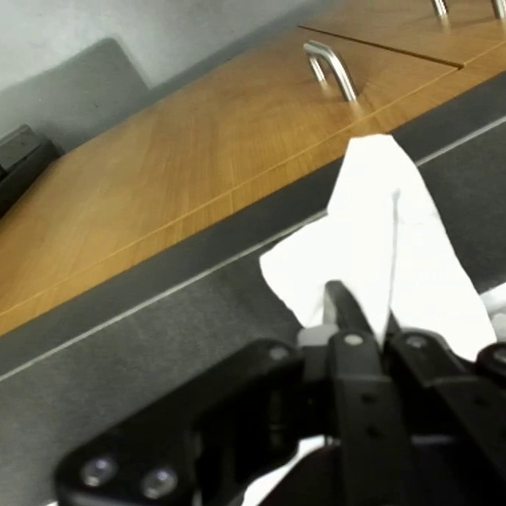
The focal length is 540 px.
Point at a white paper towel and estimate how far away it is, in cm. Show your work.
Pixel: (378, 246)
Opposite edges: (290, 308), (446, 233)
Apparent size = √((446 - 290)² + (308 - 233)²) = 173 px
Actual size ≈ 5.7 cm
Depth = focal length · actual size / apparent size = 540 · 5.7 / 173 = 17.8 cm
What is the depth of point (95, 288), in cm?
21.7
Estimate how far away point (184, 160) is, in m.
0.454
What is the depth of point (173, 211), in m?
0.351
